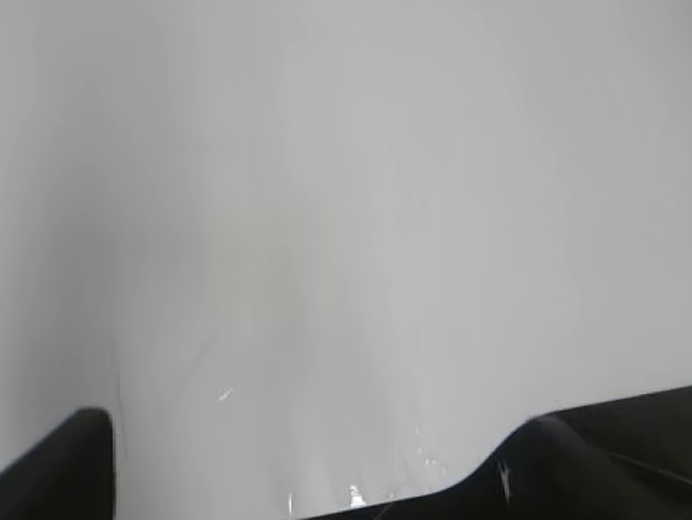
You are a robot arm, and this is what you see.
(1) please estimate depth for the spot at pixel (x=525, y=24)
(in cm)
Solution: around 35.4 cm
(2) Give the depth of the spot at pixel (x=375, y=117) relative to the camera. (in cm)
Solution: around 33.9 cm
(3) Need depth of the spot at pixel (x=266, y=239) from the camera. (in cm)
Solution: around 32.3 cm
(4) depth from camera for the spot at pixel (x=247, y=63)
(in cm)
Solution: around 34.0 cm
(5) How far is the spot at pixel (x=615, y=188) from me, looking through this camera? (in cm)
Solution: around 33.9 cm
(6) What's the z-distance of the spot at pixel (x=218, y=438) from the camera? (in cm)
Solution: around 30.5 cm
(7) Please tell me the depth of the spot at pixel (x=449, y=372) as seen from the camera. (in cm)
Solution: around 31.7 cm
